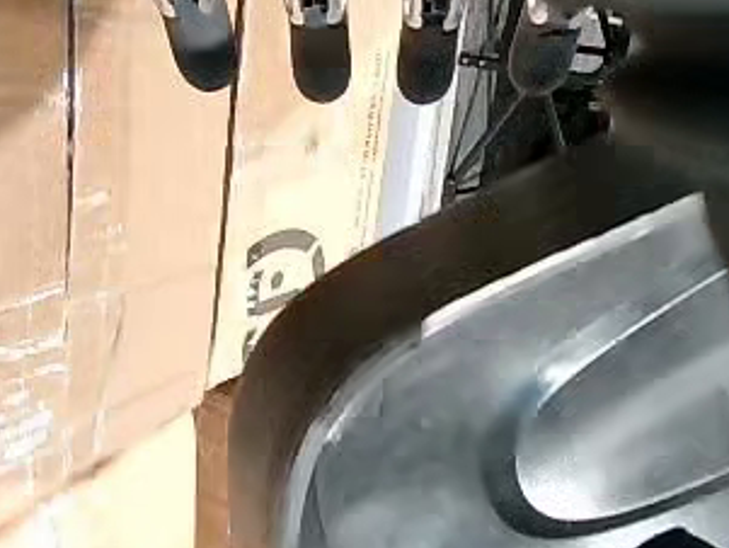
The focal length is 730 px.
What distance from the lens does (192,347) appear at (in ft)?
1.121

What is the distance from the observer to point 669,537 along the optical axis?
0.122 meters

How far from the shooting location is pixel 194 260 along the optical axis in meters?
0.323

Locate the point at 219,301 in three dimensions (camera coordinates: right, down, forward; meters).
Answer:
(-0.069, 0.013, 0.349)

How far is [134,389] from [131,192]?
0.088 meters

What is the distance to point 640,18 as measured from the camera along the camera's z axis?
0.201 feet

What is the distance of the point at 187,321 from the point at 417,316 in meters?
0.253

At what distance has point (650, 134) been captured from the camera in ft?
0.213

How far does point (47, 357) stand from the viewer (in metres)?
0.264

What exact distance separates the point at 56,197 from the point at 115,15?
0.213 ft

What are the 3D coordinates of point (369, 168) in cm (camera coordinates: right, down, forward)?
(0.3, -6.5, 44.4)

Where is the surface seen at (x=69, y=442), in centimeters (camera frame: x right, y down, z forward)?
(-11.4, 6.4, 29.0)

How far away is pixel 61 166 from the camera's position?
243 mm

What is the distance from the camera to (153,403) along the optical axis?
0.329m

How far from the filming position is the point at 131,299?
294 mm
